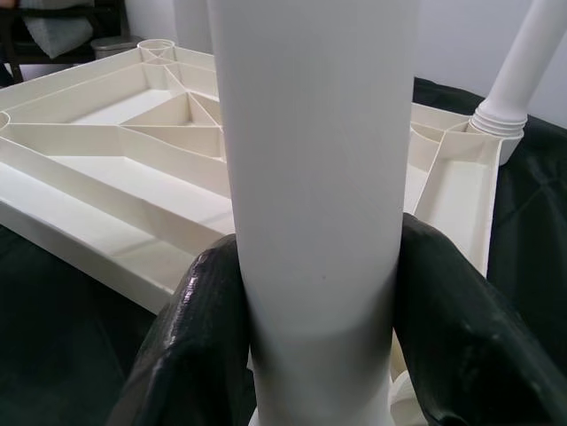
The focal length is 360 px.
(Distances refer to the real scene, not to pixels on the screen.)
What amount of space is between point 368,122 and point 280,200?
1.9 centimetres

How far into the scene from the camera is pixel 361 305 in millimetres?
68

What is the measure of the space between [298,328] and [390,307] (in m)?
0.020

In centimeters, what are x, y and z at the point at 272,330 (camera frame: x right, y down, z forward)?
(-0.2, 2.4, 7.1)

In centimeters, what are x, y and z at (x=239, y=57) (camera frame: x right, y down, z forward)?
(-0.7, -2.5, 5.9)

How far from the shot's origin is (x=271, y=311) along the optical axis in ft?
0.227

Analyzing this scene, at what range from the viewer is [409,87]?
0.064 metres

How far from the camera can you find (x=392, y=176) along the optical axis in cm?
6.4

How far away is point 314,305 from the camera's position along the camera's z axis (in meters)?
0.066

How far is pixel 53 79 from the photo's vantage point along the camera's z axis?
351mm

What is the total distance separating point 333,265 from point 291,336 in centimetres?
1.8

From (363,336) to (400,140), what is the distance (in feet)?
0.127

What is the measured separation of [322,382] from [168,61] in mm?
449

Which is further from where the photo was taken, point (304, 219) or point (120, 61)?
point (120, 61)

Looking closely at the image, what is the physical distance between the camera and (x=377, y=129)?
2.37 inches

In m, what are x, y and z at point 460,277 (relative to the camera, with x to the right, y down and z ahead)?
(0.030, 0.012, 0.062)

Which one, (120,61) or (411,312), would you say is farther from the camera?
(120,61)

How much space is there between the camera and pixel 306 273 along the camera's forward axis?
6.4cm

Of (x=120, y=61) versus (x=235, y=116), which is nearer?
(x=235, y=116)

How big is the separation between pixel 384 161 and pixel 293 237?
2.0 cm

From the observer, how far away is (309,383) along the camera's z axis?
7.4 cm
